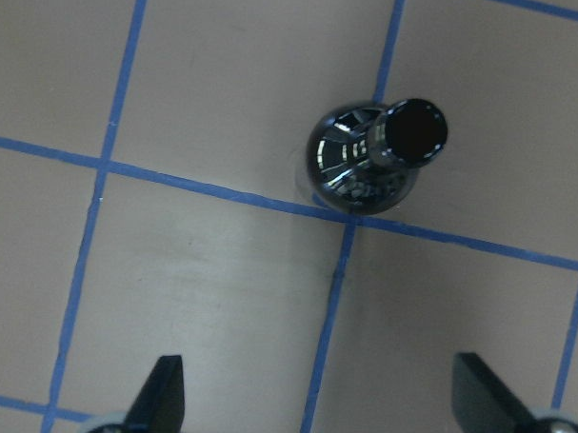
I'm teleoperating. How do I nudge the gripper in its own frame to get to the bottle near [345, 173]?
right by 1.0 inches; up by 2.6 inches; forward by 3.9 inches
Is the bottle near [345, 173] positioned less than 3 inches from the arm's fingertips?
no
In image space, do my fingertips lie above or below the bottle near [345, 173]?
below
